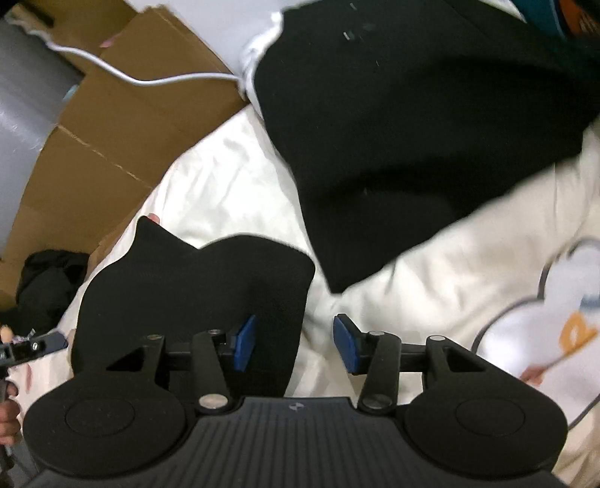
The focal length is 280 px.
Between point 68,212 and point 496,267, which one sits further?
point 68,212

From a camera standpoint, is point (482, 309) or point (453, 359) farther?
point (482, 309)

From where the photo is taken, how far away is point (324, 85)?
17.4 centimetres

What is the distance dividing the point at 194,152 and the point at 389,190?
261 mm

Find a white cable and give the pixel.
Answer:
[147, 82]

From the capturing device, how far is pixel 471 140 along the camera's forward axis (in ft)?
0.40

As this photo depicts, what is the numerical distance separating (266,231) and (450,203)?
0.14m

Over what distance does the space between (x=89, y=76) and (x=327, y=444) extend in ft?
1.37

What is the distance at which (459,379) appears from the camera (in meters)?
0.06

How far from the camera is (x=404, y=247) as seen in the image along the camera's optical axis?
0.15m

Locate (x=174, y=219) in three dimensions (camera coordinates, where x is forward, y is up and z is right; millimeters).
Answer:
(301, 41, -142)

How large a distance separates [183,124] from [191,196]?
0.13 metres

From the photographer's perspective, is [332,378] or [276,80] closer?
[332,378]

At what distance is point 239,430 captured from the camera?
48 mm

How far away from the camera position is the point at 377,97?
0.14m

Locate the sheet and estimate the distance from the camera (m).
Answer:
(225,188), 0.274 m

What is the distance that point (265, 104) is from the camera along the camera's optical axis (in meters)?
0.23

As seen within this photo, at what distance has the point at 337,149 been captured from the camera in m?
0.17

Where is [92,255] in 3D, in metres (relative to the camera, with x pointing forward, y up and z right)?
(0.494, -0.001, -0.447)
